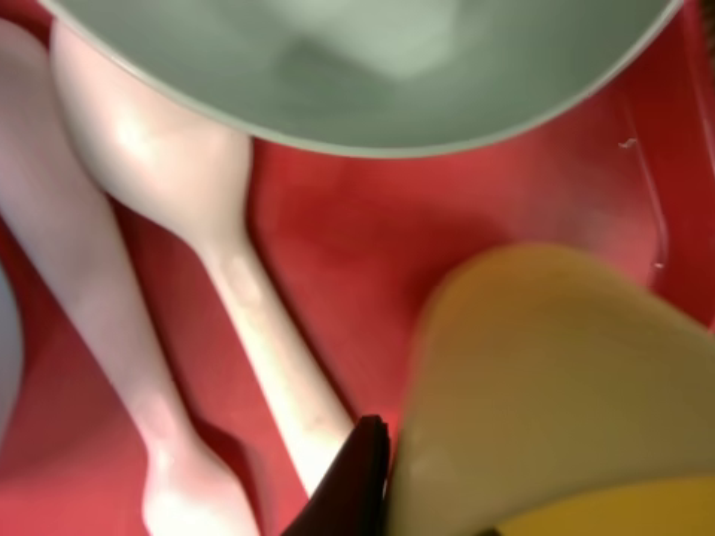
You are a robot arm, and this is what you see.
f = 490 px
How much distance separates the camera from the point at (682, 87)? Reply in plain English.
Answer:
Looks like 11.5 centimetres.
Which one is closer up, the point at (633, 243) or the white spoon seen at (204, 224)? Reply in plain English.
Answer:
Pretty sure it's the white spoon seen at (204, 224).
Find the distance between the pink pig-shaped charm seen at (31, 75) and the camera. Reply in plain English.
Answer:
I don't see the pink pig-shaped charm anywhere in the frame.
